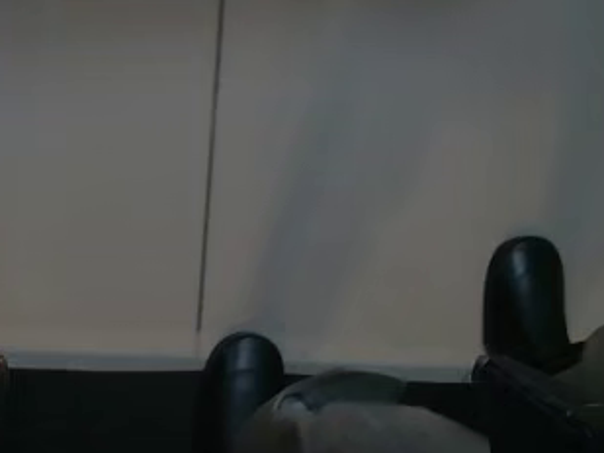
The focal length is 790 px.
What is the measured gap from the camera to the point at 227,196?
631 mm

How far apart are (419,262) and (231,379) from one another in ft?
0.607

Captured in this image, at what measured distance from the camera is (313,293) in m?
0.650

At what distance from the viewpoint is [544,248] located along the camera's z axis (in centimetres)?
68.1

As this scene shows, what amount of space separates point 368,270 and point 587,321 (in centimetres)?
19.8

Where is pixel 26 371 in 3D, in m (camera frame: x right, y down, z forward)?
(-0.220, 0.116, 0.598)

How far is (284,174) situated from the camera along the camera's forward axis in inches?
25.22

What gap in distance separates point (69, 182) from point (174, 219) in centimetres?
8.8

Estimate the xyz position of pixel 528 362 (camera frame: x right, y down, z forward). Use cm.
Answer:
(18.1, 11.1, 65.2)

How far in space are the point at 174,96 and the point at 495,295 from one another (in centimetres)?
31.0

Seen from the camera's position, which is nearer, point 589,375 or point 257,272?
point 589,375

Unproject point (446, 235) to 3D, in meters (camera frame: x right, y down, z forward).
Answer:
(0.117, 0.009, 0.670)

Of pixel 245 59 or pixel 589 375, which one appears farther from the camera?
pixel 245 59

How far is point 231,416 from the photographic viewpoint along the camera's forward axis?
590 mm

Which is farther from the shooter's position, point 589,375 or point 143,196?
point 143,196

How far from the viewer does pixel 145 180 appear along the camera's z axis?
2.021 feet

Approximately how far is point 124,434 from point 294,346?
15.8 cm

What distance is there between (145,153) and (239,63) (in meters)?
0.101

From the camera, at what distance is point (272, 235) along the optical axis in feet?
2.102

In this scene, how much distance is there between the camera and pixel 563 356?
0.643 m

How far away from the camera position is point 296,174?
0.643 m
